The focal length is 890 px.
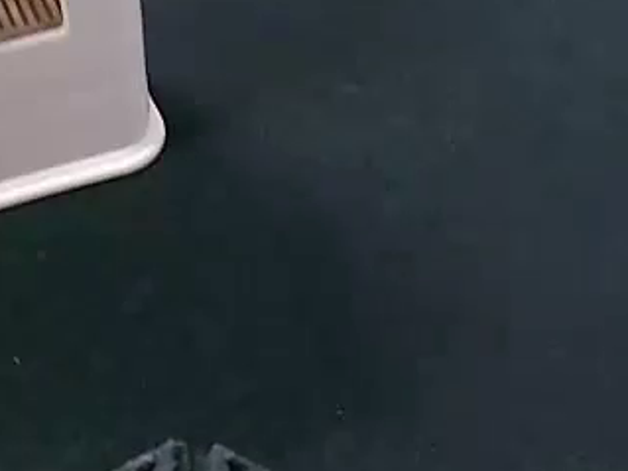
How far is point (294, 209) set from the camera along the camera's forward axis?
28.2 cm

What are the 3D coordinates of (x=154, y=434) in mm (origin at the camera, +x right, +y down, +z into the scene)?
(-43, 53, 235)

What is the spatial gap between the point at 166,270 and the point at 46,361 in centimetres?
4.5

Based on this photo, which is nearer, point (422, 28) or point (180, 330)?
point (180, 330)

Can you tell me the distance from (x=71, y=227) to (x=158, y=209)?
2.8 centimetres

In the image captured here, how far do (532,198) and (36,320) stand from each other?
0.158 meters

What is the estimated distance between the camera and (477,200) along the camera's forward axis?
11.37 inches

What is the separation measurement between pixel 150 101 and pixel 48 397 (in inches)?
4.38

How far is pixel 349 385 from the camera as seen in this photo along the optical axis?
245mm

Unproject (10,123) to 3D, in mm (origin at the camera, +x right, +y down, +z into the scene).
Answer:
(-93, -34, 272)

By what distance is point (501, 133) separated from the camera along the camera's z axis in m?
0.308

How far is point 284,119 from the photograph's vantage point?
12.09 inches

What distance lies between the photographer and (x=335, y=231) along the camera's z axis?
0.278m

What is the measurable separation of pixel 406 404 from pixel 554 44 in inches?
6.31

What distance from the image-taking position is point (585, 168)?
0.302 metres

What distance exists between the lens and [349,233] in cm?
27.7

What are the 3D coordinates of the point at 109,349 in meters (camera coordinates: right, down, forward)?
(-0.058, 0.032, 0.249)

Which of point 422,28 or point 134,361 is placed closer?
point 134,361

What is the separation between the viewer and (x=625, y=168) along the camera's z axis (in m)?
0.305
